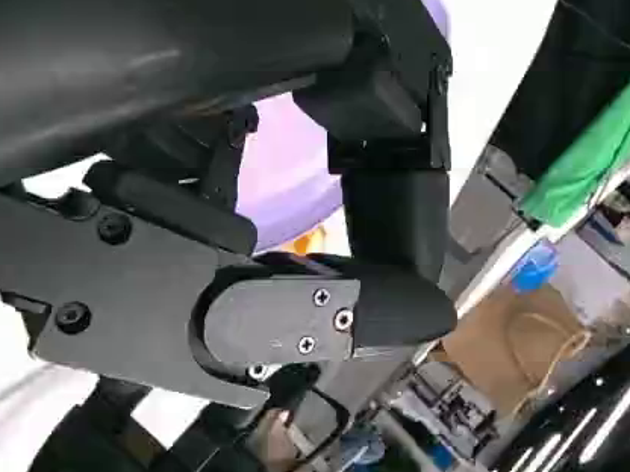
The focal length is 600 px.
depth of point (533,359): 1.144 meters
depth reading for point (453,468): 4.140 meters
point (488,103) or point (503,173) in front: point (488,103)
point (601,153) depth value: 0.822 meters
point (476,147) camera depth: 0.700 meters
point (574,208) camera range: 0.907 meters
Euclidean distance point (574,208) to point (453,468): 3.684 meters
